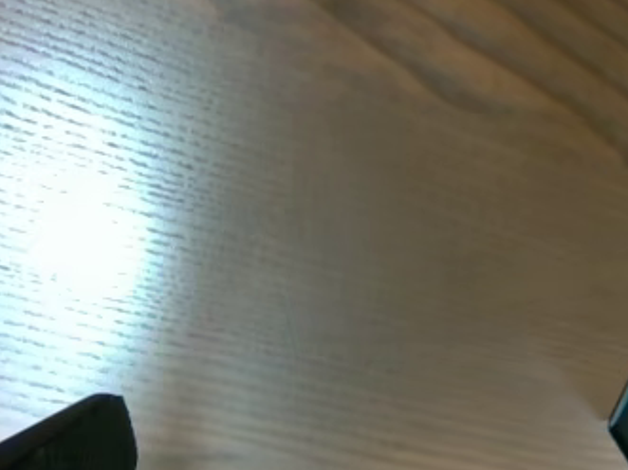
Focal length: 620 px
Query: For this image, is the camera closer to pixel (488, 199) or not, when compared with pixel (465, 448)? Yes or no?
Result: Yes.
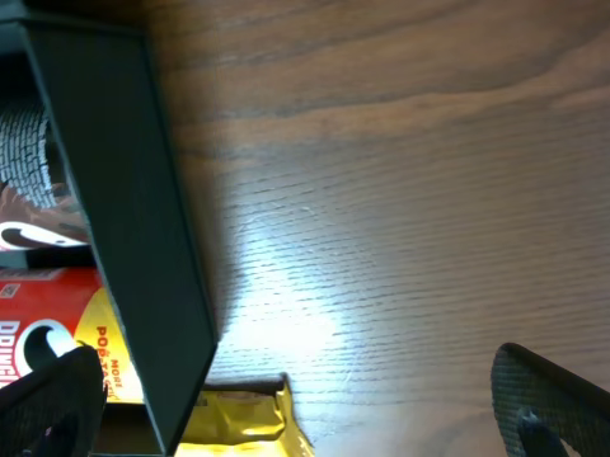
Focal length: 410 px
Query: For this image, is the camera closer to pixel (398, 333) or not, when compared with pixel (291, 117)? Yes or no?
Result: No.
